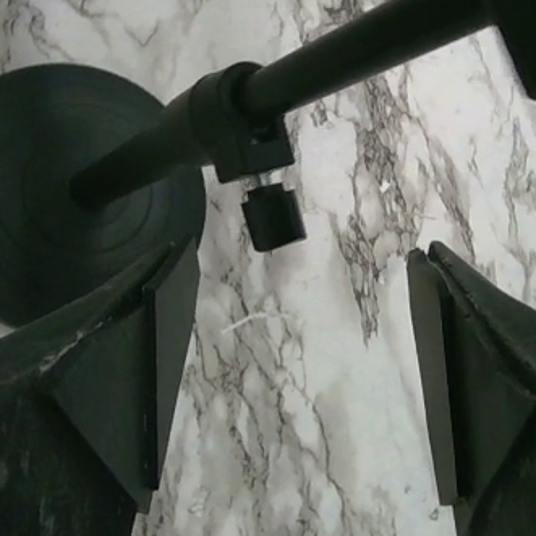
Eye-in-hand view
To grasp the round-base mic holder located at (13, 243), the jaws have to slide left.
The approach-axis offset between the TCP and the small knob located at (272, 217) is one centimetre.
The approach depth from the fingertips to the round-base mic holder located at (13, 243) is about five centimetres.
